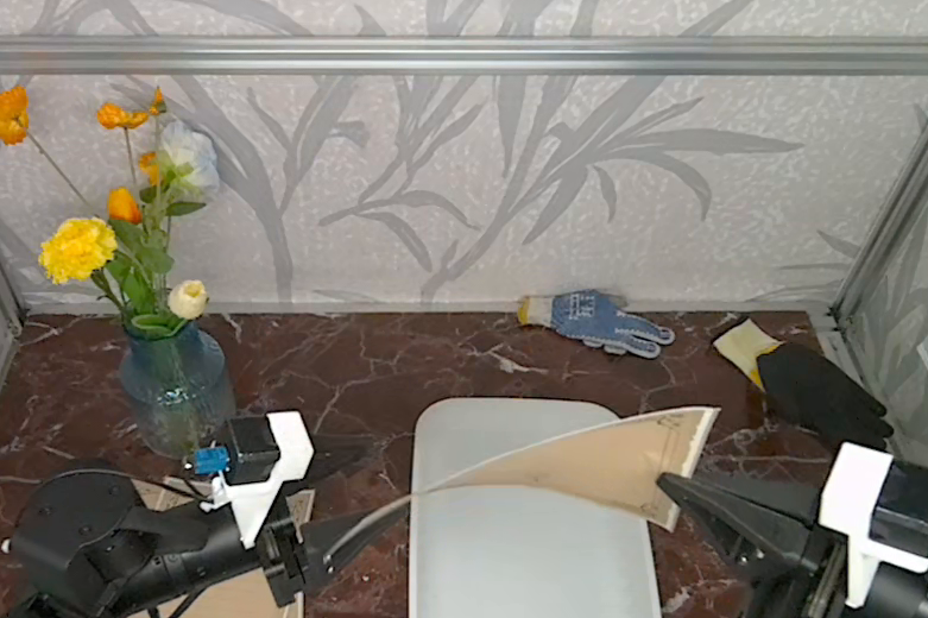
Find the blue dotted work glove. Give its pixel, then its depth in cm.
(593, 317), 120.6 cm
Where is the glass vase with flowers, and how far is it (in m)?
(178, 392), 0.994 m
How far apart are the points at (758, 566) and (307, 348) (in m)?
0.801
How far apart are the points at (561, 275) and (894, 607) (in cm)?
84.2
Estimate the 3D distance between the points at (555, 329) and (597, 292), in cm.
9.3
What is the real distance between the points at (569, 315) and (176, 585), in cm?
79.1
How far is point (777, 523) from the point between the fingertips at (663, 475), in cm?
6.4
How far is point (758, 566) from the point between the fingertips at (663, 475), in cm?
6.8
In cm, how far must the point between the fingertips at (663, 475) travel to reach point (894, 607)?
12.7
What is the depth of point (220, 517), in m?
0.541
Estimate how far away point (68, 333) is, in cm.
122.3
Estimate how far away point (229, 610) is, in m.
0.933
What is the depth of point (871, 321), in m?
1.231
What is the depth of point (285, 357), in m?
1.185
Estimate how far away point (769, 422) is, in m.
1.113
